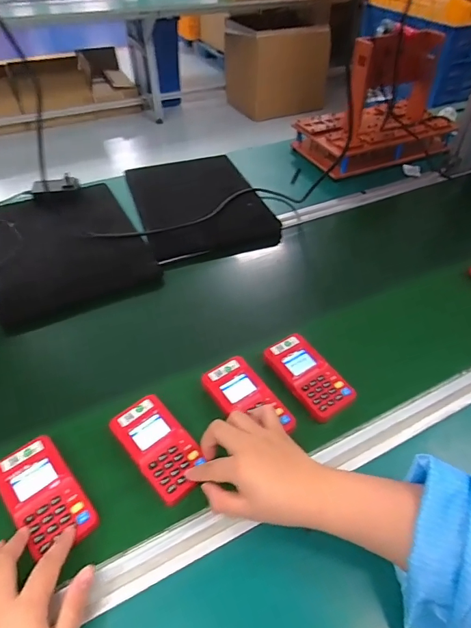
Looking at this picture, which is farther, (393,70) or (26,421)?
(393,70)

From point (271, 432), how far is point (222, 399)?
0.327ft

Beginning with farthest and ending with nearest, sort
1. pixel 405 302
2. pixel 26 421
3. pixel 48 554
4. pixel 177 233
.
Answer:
pixel 405 302
pixel 177 233
pixel 26 421
pixel 48 554

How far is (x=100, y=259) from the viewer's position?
0.69 meters

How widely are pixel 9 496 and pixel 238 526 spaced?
0.773ft

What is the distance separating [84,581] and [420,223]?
1059 mm

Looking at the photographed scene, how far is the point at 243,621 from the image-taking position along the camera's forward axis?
429mm

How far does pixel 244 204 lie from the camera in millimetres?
859

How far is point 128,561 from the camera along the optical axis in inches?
16.39

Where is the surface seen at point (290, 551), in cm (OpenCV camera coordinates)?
(5.8, 24.8, 44.4)

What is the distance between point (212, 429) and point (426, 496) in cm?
21.1

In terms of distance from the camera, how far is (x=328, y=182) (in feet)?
3.02

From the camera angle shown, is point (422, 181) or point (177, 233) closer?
point (177, 233)

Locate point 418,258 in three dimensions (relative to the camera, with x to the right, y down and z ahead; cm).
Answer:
(49.0, -15.0, 110.4)

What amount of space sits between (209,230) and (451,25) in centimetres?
207.5

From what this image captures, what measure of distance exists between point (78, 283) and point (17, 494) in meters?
0.34

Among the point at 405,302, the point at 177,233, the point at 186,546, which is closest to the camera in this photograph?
the point at 186,546

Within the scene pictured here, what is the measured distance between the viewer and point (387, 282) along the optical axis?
3.965ft

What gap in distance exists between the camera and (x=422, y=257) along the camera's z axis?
1.10 metres

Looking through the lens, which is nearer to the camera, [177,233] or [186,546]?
[186,546]

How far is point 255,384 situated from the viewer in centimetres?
53.8

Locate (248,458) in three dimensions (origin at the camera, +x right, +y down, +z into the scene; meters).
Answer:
(0.013, 0.140, 0.411)

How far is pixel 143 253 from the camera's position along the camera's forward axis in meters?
0.71
